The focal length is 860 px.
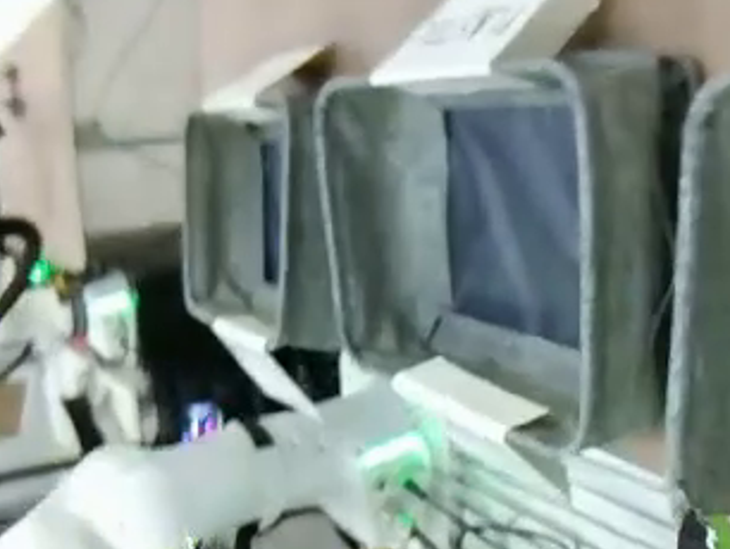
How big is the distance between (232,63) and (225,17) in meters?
0.057

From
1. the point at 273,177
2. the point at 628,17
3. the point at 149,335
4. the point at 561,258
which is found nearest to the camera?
the point at 628,17

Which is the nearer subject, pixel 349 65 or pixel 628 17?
pixel 628 17

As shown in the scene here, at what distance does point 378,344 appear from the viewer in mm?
695

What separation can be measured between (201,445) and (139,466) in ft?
0.253

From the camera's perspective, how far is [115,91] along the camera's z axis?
7.606ft

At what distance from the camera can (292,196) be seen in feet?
2.330

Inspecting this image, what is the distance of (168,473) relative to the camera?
871 mm

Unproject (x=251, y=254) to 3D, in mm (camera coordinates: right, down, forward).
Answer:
(-126, -23, 965)

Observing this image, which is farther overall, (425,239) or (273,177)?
(273,177)

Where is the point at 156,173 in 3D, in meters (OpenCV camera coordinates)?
(-0.611, -0.302, 2.500)

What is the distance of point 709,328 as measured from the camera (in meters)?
0.392

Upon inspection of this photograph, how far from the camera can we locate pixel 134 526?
833 millimetres

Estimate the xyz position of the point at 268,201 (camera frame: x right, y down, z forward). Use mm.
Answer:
(-103, -78, 923)

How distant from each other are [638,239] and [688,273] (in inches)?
3.03

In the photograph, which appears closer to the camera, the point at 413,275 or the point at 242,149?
the point at 413,275

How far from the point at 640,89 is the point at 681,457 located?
0.194 m

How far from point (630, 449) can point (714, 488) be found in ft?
0.447

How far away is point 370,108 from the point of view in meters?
0.649

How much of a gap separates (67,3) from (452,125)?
1.515 m

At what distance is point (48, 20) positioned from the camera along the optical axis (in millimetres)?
1938

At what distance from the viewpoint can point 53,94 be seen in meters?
1.951

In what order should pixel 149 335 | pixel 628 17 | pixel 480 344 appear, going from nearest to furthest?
pixel 628 17, pixel 480 344, pixel 149 335
